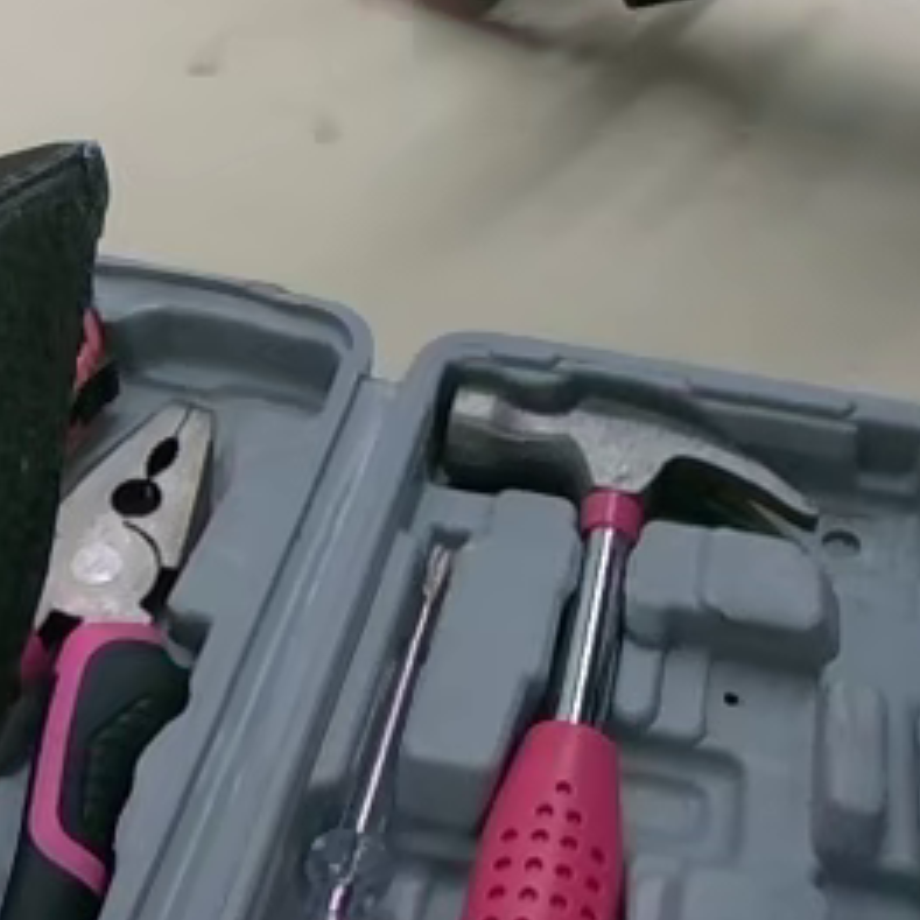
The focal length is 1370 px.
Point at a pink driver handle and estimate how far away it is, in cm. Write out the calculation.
Location: (543, 904)
Edges: (481, 849), (620, 882)
Size in pixels = √((620 − 481)² + (882 − 849)²) = 143 px
True size ≈ 2.0 cm
Depth = focal length × true size ÷ size in pixels = 1370 × 2.0 ÷ 143 = 19.2 cm
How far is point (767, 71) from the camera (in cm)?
42.5
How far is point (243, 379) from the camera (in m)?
0.293
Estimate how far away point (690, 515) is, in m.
0.262
